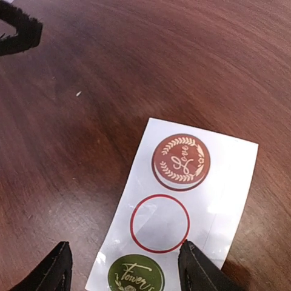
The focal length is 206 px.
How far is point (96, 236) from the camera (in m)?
0.115
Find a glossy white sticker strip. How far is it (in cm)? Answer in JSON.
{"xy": [210, 182], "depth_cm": 10.1}
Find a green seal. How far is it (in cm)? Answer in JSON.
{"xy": [136, 276], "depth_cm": 9.9}
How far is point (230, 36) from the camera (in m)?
0.121
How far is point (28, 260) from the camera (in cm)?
12.6
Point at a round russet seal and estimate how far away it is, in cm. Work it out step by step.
Location: (180, 160)
Edge pixels: (151, 162), (210, 162)
Size in pixels = 210 − 151 = 59 px
True size ≈ 3.3 cm
Distance from the camera = focal length × true size / size in pixels = 206 × 3.3 / 59 = 11.5 cm
